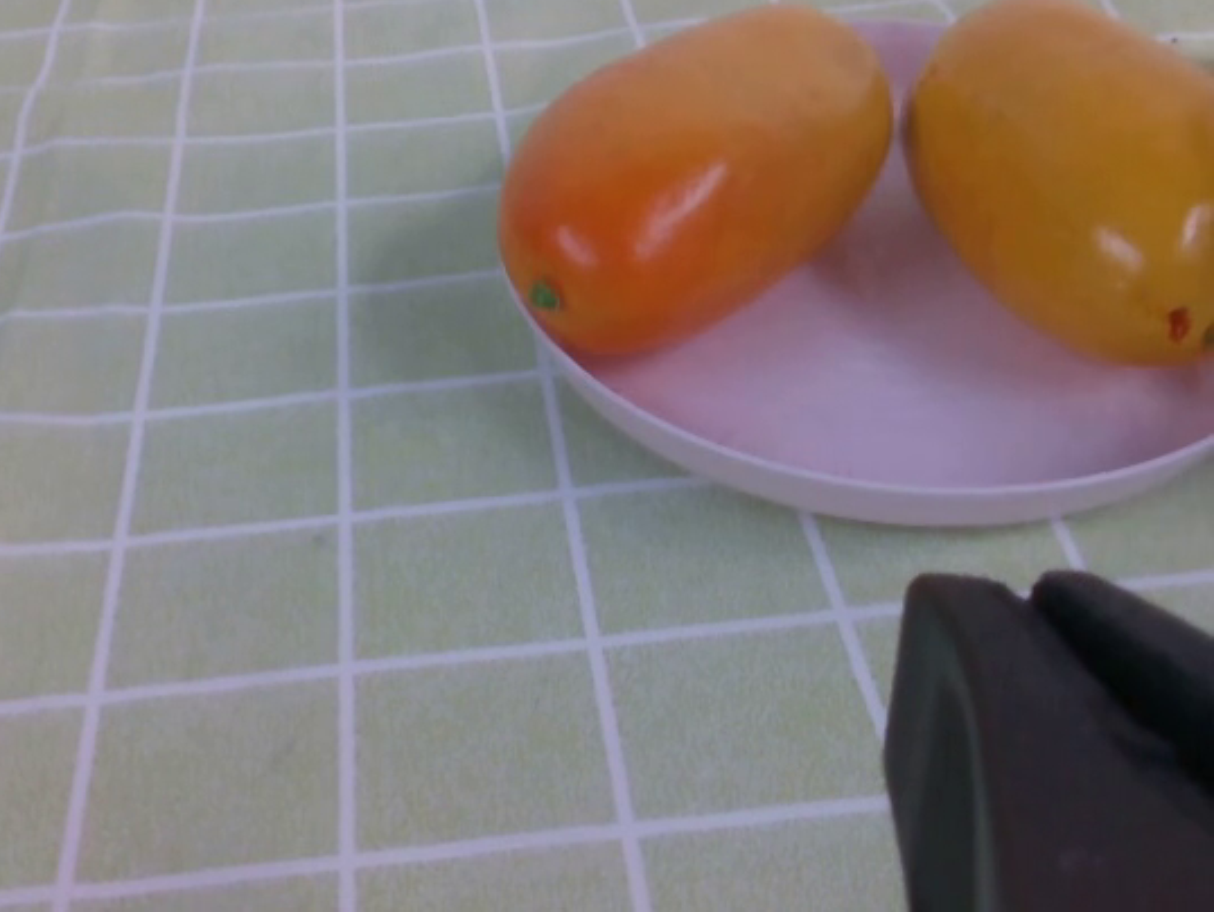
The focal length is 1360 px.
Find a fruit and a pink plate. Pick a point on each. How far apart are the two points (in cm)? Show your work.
Fruit: at (700, 165), depth ≈ 28.7 cm
Pink plate: at (876, 391), depth ≈ 30.7 cm
Offset across the image ≈ 6.4 cm
Depth offset = 30.7 − 28.7 = 2.0 cm
Total distance = √(offset across the image² + depth offset²) = √(6.4² + 2.0²) = 6.7 cm
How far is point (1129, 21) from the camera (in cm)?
42.2
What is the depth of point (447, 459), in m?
0.305
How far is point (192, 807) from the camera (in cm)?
24.5
